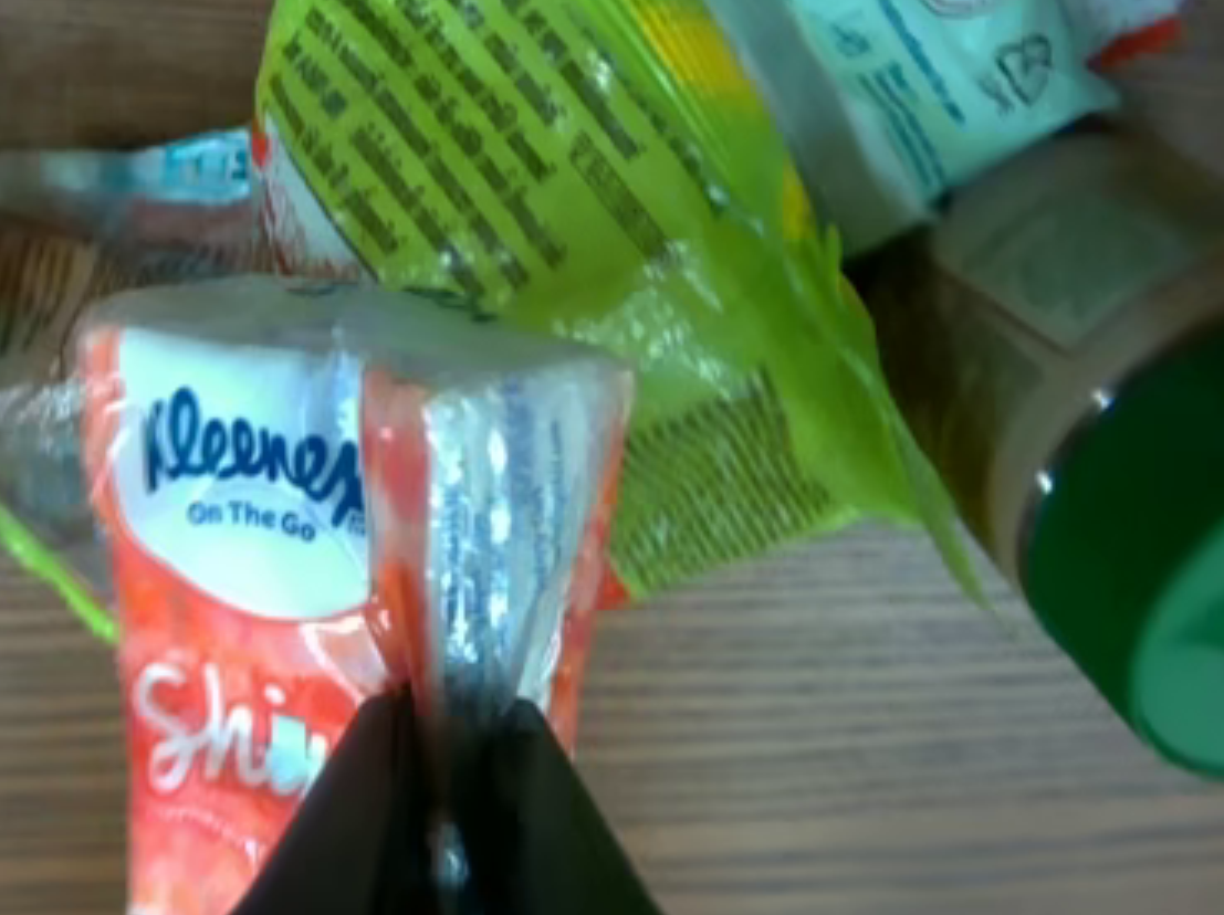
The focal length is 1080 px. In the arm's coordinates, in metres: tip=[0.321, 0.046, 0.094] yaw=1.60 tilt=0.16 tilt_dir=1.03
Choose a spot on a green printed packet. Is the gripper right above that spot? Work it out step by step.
Green printed packet: pixel (525, 157)
Going straight down, the gripper lands at: (375, 264)
Offset right in the image ≈ 0.015 m
Offset up in the image ≈ 0.037 m
Image right, in the arm's axes = (cos(yaw), sin(yaw)) = (cos(1.60), sin(1.60)) = (-0.029, 1.000)
Image up, in the arm's axes = (-sin(yaw), cos(yaw)) = (-1.000, -0.029)
Move = offset right × image right + offset up × image up = 0.015 × (-0.029, 1.000) + 0.037 × (-1.000, -0.029) = (-0.037, 0.014) m
Target = tip + move = (0.321, 0.046) + (-0.037, 0.014) = (0.284, 0.060) m
Length of the move = √((-0.037)² + 0.014²) = 0.040 m
Lined up (within 0.02 m)? 0.040 ≥ 0.02, so no
